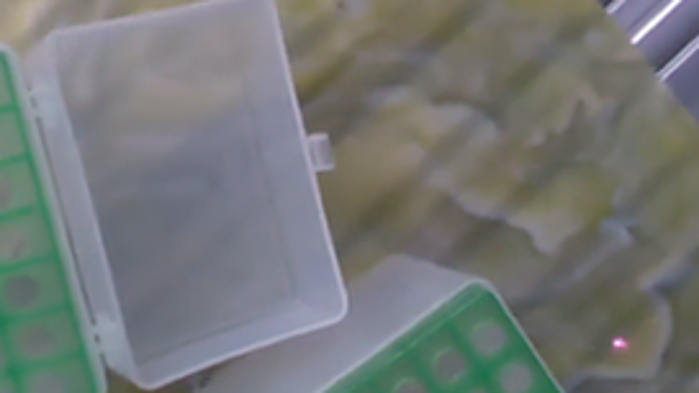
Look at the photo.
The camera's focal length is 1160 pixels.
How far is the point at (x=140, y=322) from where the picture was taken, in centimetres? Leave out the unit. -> 50.9
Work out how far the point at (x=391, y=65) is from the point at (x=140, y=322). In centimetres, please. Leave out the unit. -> 16.1
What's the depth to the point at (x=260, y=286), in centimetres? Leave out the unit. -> 51.7
